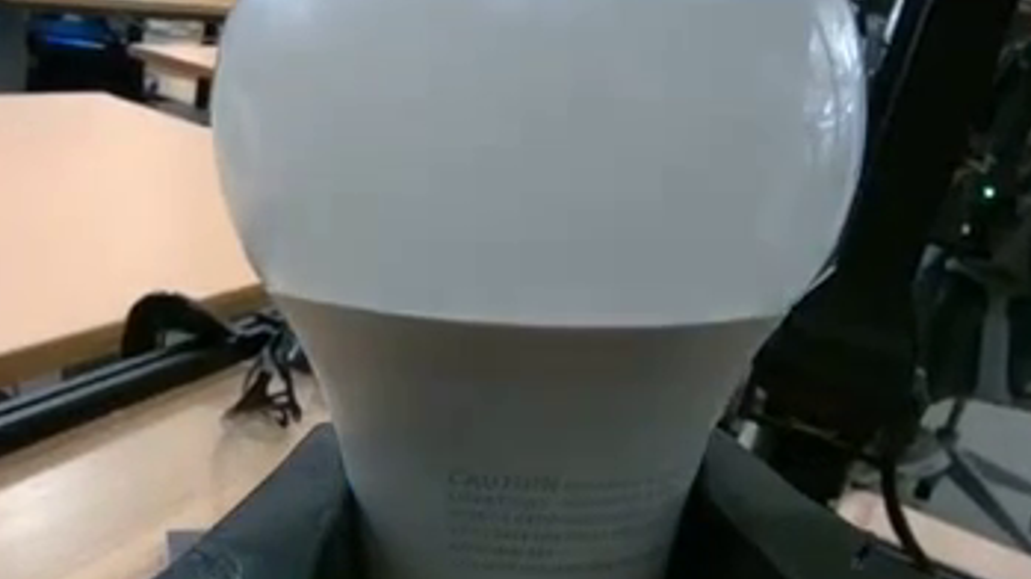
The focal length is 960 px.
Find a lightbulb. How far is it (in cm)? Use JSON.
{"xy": [536, 211], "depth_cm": 6.9}
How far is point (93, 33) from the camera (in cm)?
289.8
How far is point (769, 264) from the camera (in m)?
0.074
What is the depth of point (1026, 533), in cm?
219.4
